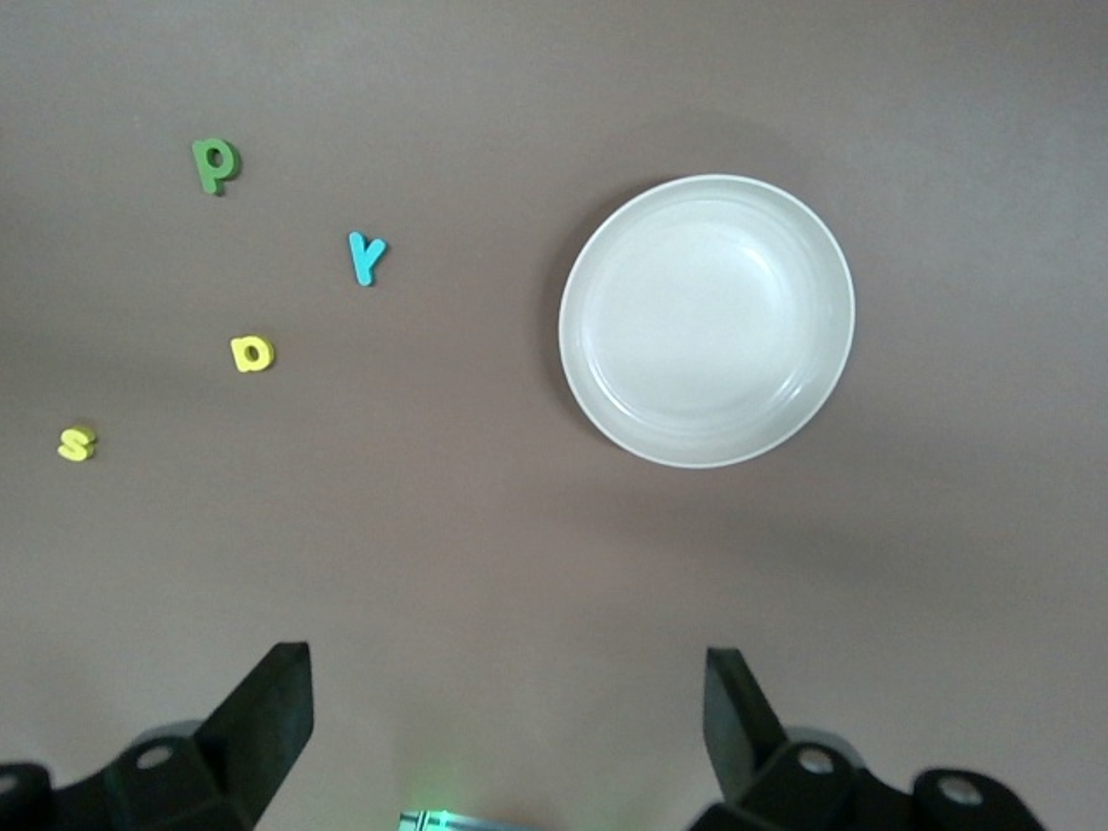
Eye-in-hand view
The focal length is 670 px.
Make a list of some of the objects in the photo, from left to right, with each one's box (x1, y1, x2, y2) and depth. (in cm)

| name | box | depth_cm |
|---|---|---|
| teal plastic object | [192, 138, 241, 196] | 43.1 |
| teal plastic object | [348, 230, 388, 287] | 44.7 |
| white plate | [559, 175, 854, 467] | 46.4 |

